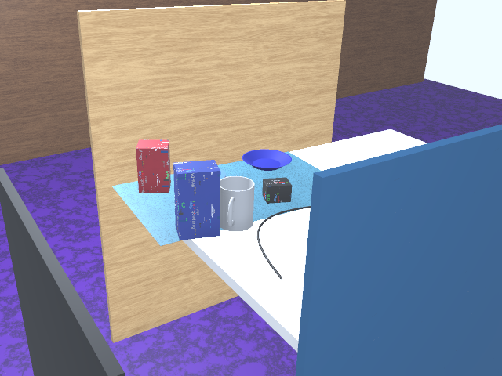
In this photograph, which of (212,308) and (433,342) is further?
(212,308)

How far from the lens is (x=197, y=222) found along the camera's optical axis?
1.189 m

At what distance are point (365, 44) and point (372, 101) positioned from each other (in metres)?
0.577

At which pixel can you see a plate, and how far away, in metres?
(267, 159), 1.646 metres

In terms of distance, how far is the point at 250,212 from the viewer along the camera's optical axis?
1242 millimetres

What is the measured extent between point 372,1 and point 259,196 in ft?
14.020

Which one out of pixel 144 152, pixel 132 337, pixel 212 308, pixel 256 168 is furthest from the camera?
pixel 212 308

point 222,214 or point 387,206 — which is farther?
point 222,214

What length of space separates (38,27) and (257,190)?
8.447ft

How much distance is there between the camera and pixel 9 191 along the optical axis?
1.133 metres

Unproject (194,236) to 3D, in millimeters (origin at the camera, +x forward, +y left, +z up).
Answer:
(1203, 128, -110)

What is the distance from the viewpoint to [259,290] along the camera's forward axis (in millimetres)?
1037

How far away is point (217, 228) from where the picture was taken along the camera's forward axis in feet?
3.970

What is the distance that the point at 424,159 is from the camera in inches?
34.08

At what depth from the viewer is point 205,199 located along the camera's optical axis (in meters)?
1.170

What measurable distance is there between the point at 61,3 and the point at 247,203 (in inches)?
109.27

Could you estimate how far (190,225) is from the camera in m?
1.187

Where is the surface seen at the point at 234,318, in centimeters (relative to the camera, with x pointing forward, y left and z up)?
(217.8, 6.7, -54.1)
